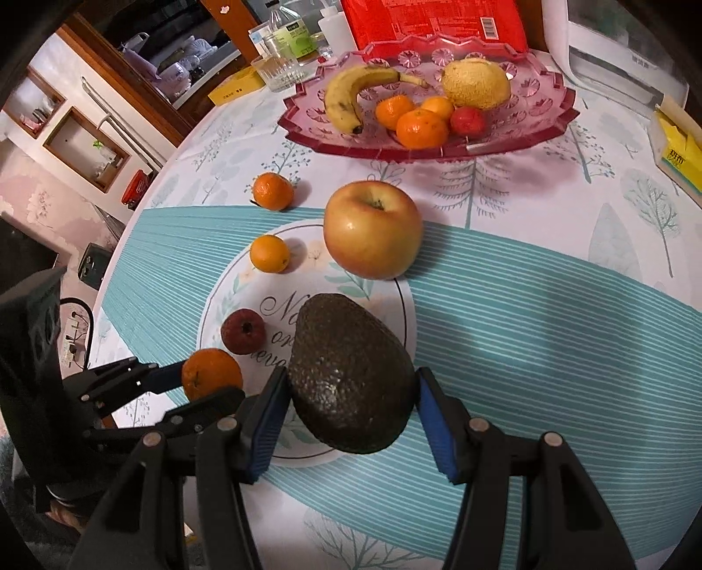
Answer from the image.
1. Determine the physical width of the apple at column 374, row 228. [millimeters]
60
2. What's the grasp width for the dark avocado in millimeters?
55
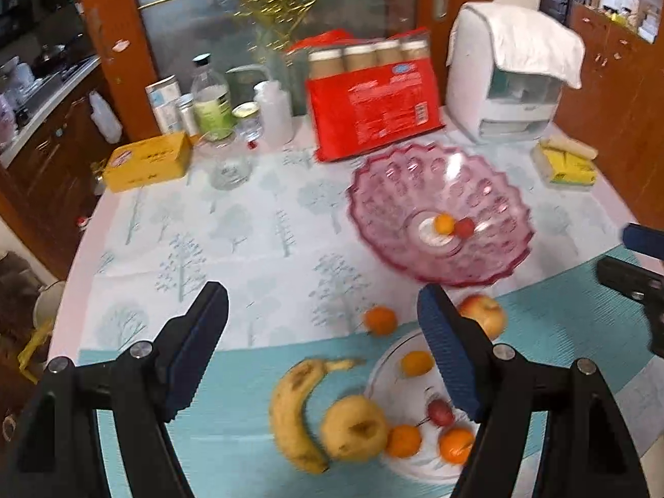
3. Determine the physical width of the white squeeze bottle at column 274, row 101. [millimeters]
61
